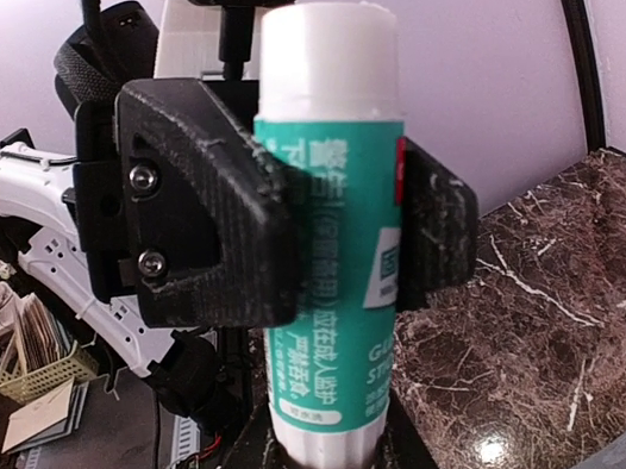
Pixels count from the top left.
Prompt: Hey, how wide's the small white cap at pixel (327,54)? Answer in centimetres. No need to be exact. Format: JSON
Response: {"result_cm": 2}

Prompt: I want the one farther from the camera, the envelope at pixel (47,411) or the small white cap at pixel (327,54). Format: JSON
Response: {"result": "envelope"}

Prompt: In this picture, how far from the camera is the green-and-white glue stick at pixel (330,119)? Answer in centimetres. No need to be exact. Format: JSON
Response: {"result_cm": 5}

